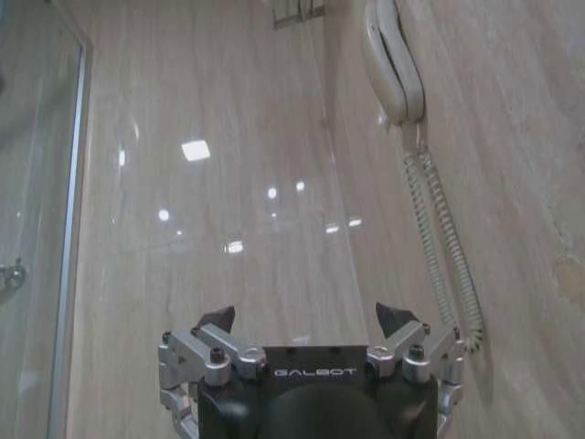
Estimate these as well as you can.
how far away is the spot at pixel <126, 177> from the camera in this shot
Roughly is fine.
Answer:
roughly 92 centimetres
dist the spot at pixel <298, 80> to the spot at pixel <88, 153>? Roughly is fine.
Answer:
roughly 70 centimetres
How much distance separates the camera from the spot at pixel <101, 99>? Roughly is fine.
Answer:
roughly 97 centimetres
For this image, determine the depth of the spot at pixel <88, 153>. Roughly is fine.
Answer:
roughly 93 centimetres
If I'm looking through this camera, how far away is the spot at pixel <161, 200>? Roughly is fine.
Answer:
roughly 89 centimetres
